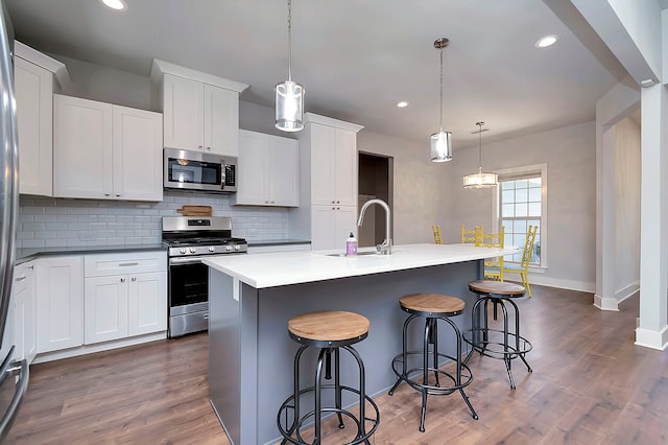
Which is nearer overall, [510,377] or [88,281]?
[510,377]

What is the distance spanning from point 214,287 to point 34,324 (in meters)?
1.70

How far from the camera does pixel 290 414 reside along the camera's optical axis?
1.68 meters

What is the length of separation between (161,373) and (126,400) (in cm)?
36

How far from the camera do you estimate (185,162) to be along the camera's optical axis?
3350mm

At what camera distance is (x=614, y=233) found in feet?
13.7

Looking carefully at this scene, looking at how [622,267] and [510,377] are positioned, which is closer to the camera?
[510,377]

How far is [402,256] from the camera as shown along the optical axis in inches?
83.2

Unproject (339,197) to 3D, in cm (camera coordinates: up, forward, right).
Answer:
(35, 443, 8)

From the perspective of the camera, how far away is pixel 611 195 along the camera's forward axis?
4.15 m

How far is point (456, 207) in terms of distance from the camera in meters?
6.91

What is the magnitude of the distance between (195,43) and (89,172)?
5.05ft

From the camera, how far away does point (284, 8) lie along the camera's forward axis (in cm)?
237

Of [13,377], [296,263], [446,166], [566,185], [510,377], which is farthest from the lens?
[446,166]

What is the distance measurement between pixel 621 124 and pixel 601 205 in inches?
55.8

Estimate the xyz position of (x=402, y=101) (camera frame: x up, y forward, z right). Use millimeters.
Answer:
(1617, 4184, 917)

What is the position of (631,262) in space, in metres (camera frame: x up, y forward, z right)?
(-0.65, 5.07, 4.85)

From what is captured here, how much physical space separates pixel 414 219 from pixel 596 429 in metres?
4.73

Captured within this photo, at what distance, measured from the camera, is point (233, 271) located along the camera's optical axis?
4.69ft

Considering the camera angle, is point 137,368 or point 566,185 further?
point 566,185

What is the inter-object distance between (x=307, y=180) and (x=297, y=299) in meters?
2.65

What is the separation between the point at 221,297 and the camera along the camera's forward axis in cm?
179

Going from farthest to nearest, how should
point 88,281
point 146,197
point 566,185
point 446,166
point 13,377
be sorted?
point 446,166 → point 566,185 → point 146,197 → point 88,281 → point 13,377
